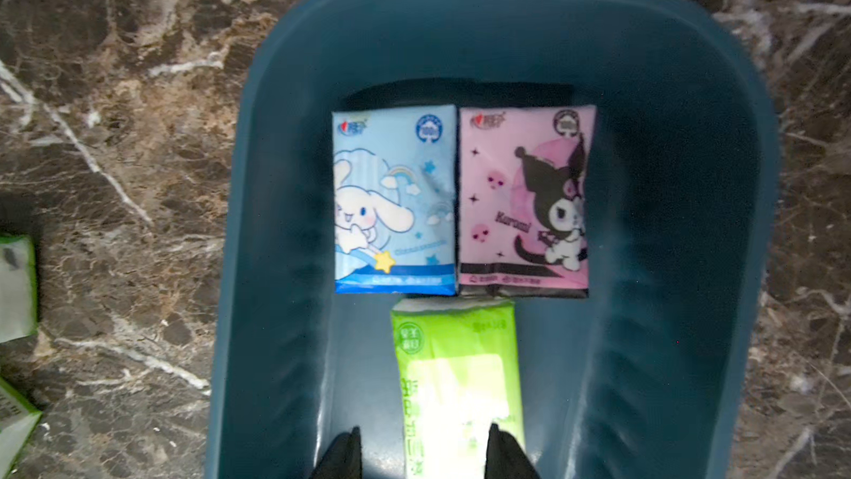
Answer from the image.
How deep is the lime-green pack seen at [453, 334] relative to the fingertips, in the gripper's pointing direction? Approximately 55mm.
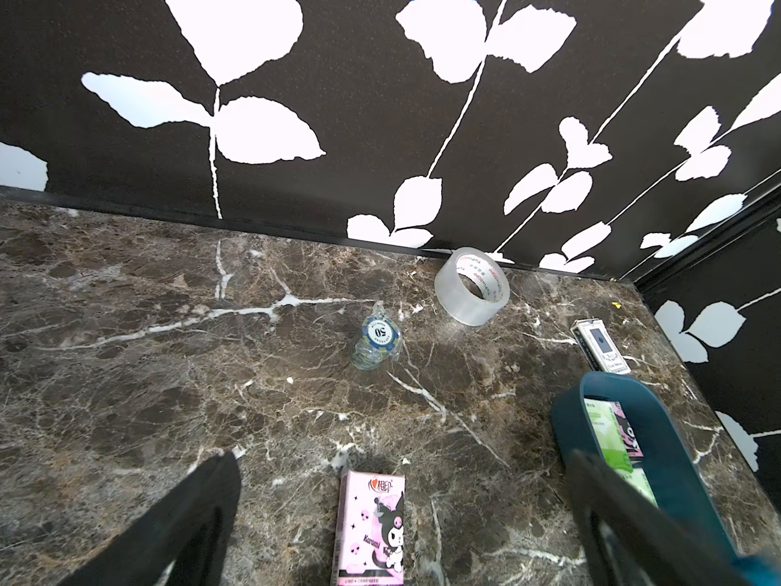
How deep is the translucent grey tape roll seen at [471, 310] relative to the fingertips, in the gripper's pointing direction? Approximately 318mm.
